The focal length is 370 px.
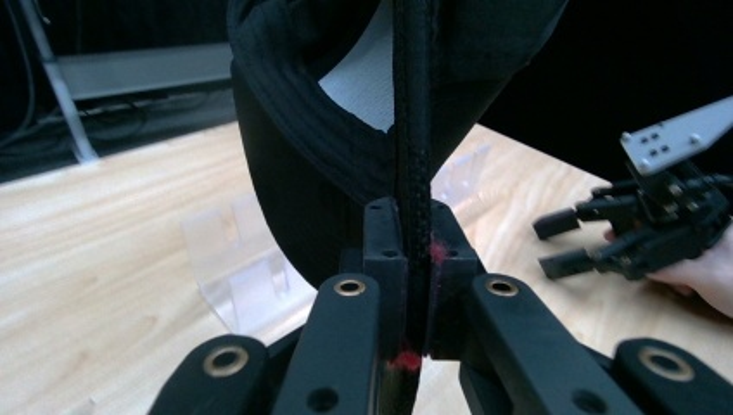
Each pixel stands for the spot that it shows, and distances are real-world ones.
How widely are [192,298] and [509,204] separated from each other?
0.339 meters

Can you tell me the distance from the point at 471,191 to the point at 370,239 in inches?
14.24

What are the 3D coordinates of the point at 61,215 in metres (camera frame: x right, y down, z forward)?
(-0.277, 0.005, 0.334)

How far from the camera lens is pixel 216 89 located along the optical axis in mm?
1948

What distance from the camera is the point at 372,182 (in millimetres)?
124

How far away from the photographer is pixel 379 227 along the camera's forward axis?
0.090m

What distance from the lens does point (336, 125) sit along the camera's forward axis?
123 mm

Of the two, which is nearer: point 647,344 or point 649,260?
point 647,344

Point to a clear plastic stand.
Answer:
(237, 260)

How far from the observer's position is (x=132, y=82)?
5.072ft

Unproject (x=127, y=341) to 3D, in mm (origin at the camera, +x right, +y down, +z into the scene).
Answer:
(-163, 89, 250)

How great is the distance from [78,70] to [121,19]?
299 mm

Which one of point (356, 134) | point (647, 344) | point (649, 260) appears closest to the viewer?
point (647, 344)

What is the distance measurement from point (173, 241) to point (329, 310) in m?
0.310

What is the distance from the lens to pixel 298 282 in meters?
0.272

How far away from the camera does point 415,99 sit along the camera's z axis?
7.6 centimetres

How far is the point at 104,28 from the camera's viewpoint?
4.946 feet

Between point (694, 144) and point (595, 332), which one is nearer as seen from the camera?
point (694, 144)
